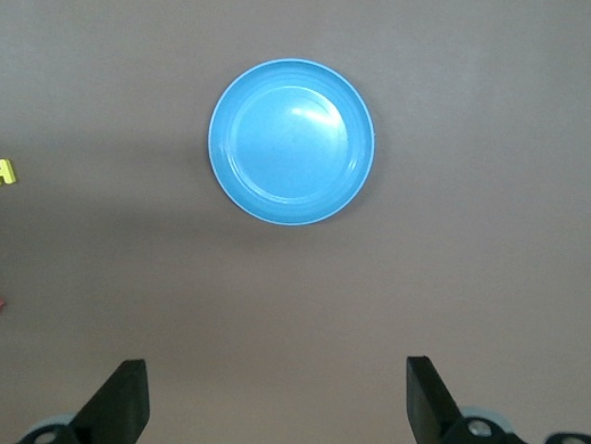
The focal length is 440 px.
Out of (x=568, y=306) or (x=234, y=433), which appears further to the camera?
(x=234, y=433)

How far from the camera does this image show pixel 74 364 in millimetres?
625

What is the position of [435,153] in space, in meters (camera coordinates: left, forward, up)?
(-0.174, 0.538, 0.085)

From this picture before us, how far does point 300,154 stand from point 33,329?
17.33 inches

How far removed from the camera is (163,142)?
0.55 metres

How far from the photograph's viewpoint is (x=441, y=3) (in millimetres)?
498

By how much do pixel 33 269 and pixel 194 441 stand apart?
12.90 inches

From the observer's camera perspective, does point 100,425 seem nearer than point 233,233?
Yes

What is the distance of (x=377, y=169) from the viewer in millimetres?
545

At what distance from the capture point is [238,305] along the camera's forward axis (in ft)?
1.95

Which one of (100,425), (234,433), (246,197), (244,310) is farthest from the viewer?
(234,433)

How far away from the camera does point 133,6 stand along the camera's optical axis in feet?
1.69

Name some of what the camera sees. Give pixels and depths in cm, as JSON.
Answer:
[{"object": "blue plate", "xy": [290, 141], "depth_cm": 53.8}]

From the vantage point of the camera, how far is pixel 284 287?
0.58 metres

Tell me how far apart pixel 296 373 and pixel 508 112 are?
438 millimetres

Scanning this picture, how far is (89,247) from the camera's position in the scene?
0.59m

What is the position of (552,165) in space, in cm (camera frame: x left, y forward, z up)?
(-32.0, 53.3, 7.0)

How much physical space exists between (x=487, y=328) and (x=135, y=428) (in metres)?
0.54
